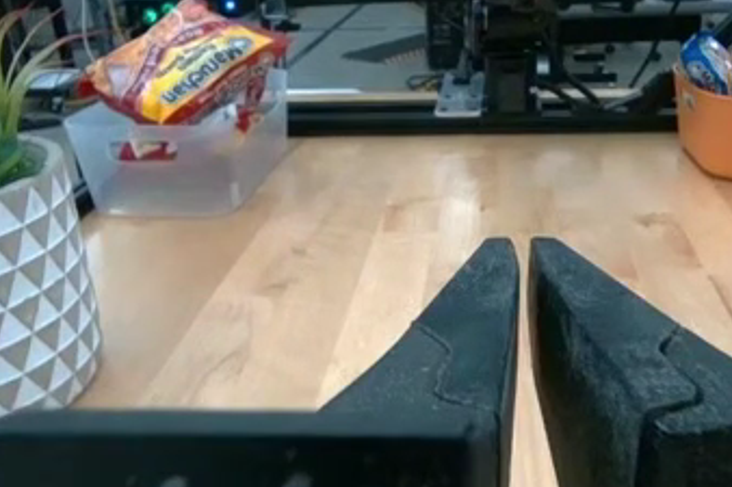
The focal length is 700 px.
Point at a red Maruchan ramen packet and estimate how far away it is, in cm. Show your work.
Location: (191, 68)
Edge pixels: (130, 42), (258, 101)
Span in the image = √((258 - 130)² + (101 - 42)²) = 141 px
Actual span ≈ 11.7 cm
Depth = focal length × actual span / span in the image = 700 × 11.7 / 141 = 58.1 cm
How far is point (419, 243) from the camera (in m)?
0.525
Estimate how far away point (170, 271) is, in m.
0.493
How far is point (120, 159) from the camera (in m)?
0.558
